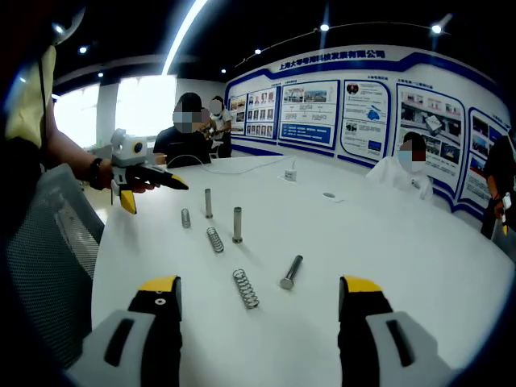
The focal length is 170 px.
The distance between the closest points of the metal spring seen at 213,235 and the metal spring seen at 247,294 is 1.7 inches.
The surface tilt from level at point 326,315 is 0 degrees.
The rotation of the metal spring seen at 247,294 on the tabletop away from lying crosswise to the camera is 69 degrees.
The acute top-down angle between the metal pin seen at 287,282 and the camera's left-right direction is 58 degrees.
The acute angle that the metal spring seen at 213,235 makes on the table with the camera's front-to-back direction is 33 degrees.
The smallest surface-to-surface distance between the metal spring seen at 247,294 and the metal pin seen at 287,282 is 1.3 inches.
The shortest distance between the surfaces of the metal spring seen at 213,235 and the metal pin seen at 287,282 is 3.9 inches.
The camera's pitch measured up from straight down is 69 degrees.
